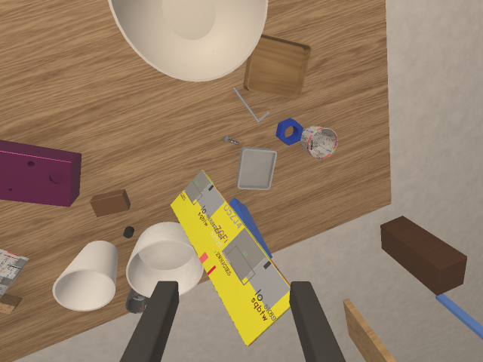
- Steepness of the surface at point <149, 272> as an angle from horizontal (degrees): 83
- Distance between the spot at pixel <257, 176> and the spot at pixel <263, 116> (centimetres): 10.8
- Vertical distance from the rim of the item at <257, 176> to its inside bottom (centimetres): 1.1
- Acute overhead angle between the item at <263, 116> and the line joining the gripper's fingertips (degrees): 51
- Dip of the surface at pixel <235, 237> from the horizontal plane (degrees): 63
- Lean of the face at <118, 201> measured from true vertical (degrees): 90
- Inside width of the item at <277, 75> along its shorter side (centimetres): 7.4
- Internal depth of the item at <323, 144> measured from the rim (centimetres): 3.9
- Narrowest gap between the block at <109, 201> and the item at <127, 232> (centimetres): 4.1
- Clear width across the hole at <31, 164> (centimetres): 0.8
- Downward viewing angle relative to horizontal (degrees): 63
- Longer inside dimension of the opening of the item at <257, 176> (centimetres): 6.9
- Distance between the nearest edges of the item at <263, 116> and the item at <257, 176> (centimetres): 4.2
